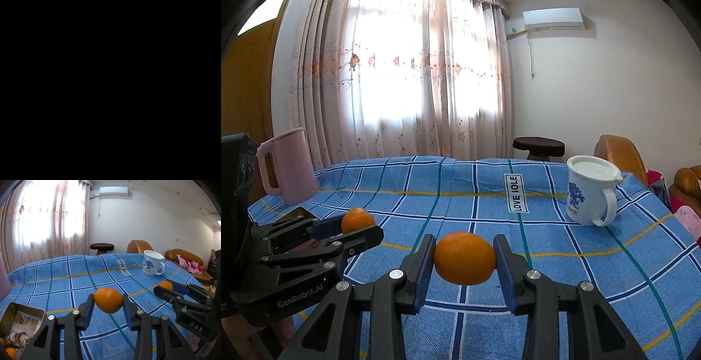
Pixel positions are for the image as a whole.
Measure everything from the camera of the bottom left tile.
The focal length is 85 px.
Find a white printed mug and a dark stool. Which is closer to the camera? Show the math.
White printed mug: at (153, 264), depth: about 32.7 cm
Dark stool: at (101, 247), depth: about 192.8 cm
Compare the depths: 32.7 < 192.8
Closer to the camera: white printed mug
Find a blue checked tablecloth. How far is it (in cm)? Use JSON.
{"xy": [62, 279], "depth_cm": 28.7}
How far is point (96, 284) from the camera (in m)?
0.28
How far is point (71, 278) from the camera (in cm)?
29.9
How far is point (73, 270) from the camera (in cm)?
31.8
